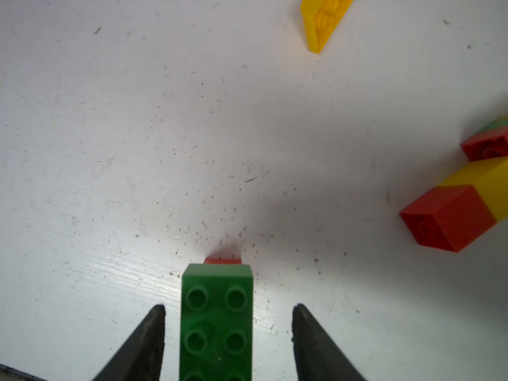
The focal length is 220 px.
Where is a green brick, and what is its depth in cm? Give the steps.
Location: (216, 286)
Opposite edges: (180, 325), (252, 327)
Apparent span = sqrt((252 - 180)^2 + (327 - 325)^2) = 72 px
True span: about 2.9 cm
Depth = focal length * true span / apparent span = 220 * 2.9 / 72 = 8.9 cm
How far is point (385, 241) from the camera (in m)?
0.19
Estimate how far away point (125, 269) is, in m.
0.19
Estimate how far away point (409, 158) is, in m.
0.19
